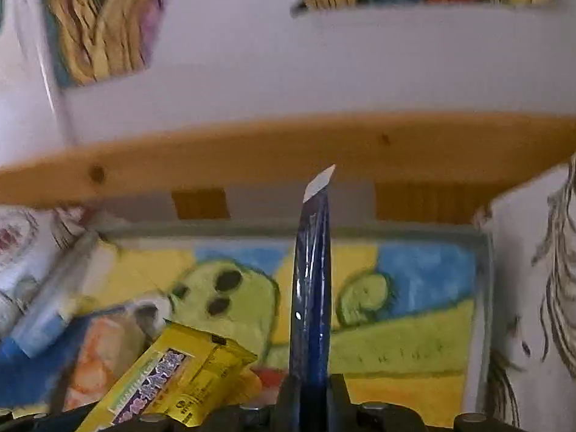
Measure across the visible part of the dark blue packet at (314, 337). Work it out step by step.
Physical span ≈ 1.3 cm
Edge pixels: (291, 337), (329, 338)
Apparent span = √((329 - 291)² + (338 - 337)²) = 38 px
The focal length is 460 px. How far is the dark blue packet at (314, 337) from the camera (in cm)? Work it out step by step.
Distance from the camera = focal length × physical span / apparent span = 460 × 1.3 / 38 = 15.7 cm
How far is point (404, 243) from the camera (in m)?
0.298
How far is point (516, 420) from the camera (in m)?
0.199
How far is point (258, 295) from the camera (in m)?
0.321
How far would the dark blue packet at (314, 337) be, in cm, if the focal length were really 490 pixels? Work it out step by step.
Distance from the camera = focal length × physical span / apparent span = 490 × 1.3 / 38 = 16.8 cm
